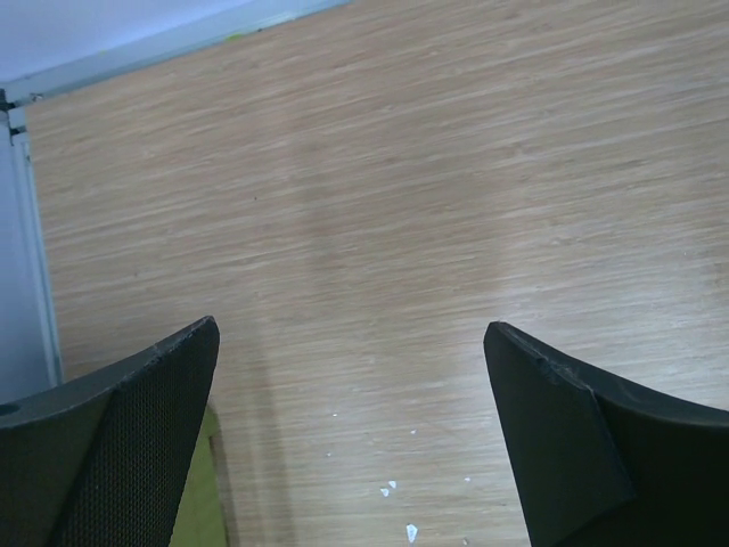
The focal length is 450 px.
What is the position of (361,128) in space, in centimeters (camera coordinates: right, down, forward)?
(-0.4, -13.2, 39.8)

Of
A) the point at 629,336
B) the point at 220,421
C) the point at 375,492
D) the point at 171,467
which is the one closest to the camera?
the point at 171,467

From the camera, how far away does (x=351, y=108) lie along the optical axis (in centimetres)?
40.0

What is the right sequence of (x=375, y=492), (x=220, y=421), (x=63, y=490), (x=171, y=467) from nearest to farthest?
(x=63, y=490) < (x=171, y=467) < (x=375, y=492) < (x=220, y=421)

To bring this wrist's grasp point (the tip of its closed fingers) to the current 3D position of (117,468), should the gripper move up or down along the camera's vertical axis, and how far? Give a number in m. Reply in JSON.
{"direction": "down", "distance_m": 0.020}

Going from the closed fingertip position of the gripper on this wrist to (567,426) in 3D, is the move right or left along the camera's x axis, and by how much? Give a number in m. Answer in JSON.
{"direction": "right", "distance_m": 0.046}

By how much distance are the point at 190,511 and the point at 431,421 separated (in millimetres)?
213

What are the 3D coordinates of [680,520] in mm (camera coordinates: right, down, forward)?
(46, 36, 65)

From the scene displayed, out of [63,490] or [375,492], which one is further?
[375,492]

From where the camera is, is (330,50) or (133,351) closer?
(330,50)

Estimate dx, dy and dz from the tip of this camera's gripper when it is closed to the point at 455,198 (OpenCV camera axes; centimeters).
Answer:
(8.0, -8.4, 23.2)

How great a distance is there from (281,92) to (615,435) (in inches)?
16.14

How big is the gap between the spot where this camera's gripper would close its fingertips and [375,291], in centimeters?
24.8

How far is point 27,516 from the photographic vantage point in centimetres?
6.5

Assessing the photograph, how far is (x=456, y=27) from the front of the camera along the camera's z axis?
0.38 metres

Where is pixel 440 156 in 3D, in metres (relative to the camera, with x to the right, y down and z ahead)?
(0.064, -0.102, 0.384)

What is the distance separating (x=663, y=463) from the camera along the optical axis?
0.07m

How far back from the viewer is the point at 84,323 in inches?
18.42

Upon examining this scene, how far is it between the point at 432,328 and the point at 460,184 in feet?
0.41

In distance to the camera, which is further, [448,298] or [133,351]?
[133,351]

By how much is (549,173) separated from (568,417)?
31.2cm

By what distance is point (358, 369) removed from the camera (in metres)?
0.40

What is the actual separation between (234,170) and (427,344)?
0.24 meters

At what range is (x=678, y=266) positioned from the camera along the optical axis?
34.4 cm

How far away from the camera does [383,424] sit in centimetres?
39.7

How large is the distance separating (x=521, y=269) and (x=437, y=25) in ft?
0.72

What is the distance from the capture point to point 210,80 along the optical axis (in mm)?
431
